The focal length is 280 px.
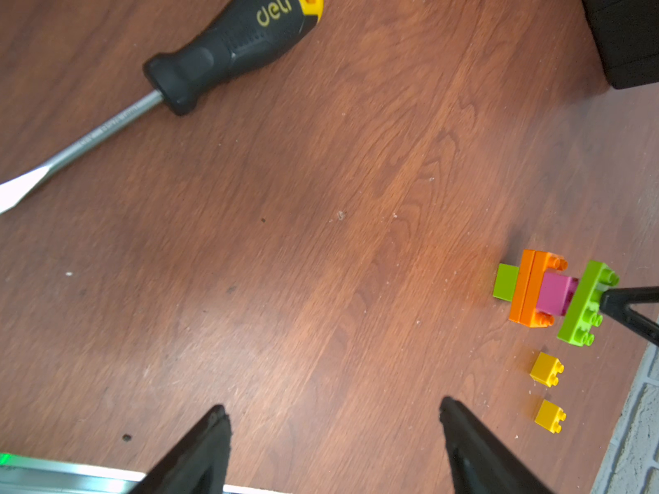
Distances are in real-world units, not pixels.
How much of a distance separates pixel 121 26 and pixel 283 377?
18.6 centimetres

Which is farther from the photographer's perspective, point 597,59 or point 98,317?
point 597,59

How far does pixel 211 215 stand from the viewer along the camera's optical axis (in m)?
0.15

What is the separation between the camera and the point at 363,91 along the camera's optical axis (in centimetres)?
17.8

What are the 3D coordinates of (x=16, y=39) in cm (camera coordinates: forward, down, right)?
(11.1, -7.3, -11.8)

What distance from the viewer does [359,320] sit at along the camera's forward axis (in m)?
0.20

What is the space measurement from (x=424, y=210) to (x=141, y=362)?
20.0 centimetres

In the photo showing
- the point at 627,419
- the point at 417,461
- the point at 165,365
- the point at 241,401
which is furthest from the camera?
the point at 627,419

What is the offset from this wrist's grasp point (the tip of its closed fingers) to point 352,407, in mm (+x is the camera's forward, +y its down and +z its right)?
(115, 62, 14)

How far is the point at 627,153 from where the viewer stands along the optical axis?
1.220 ft

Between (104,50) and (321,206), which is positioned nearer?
(104,50)

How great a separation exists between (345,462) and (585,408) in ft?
1.52

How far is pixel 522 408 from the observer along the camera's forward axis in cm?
32.5

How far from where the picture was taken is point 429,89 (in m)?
0.20

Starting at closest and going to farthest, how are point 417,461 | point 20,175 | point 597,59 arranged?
1. point 20,175
2. point 417,461
3. point 597,59

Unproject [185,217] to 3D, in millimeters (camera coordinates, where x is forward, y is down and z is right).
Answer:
(143, -14, -72)

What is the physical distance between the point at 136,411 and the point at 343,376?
4.87 inches

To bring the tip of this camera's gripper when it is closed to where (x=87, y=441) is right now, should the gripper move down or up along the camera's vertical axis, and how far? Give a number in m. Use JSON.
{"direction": "down", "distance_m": 0.035}

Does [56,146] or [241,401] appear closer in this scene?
[56,146]

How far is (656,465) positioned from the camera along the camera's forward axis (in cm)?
51.2

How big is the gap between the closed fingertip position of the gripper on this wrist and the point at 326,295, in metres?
0.09

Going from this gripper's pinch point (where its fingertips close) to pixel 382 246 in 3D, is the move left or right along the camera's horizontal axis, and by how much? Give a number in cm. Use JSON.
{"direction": "right", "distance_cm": 3.6}

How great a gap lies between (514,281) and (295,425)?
0.748 ft

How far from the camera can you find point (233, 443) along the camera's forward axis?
0.556 feet

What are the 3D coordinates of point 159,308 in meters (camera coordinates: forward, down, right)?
(0.143, 0.030, -0.085)

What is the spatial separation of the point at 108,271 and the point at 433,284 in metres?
0.21

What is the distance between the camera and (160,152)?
0.14 m
